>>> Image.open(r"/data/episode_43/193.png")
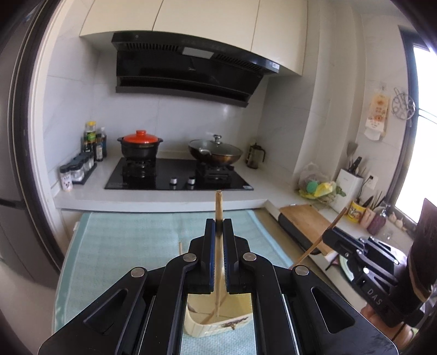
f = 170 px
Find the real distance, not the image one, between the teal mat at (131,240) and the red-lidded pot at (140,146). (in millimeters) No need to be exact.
456 millimeters
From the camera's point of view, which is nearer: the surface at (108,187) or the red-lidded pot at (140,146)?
the surface at (108,187)
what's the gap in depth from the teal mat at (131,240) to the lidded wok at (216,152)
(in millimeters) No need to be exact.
355 millimeters
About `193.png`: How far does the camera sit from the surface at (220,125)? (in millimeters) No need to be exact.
1195 millimeters
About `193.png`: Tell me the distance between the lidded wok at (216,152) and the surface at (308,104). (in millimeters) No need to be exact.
614 millimeters
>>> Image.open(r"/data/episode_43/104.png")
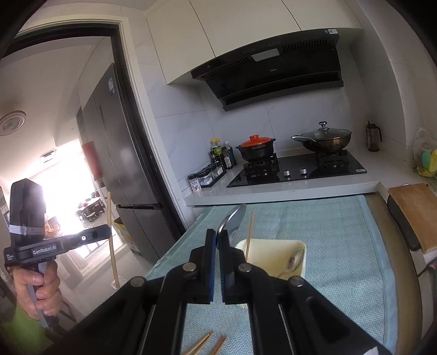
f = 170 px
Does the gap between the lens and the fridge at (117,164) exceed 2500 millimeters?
no
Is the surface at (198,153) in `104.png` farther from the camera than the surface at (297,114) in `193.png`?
yes
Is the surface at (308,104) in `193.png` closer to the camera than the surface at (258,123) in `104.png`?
yes
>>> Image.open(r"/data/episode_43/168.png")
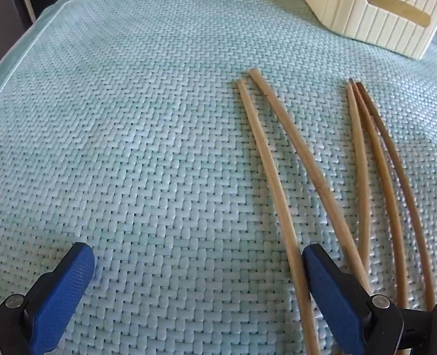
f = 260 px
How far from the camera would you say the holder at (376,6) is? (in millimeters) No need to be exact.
197 millimeters
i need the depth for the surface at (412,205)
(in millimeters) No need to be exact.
130 millimeters
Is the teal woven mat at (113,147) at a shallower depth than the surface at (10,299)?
no
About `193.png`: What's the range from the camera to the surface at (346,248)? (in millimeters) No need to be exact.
124 millimeters
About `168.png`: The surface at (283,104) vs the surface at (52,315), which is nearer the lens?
the surface at (52,315)
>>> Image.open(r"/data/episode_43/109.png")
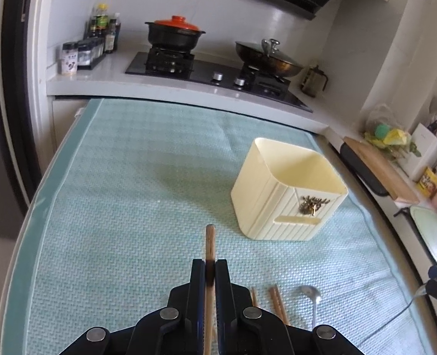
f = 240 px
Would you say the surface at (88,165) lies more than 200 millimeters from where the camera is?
yes
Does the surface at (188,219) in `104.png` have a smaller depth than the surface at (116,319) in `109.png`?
no
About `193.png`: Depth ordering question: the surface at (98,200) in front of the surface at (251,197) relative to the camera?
yes
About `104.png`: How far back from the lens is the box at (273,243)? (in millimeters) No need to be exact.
352 millimeters
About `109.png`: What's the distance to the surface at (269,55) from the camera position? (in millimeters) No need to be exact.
834 millimeters
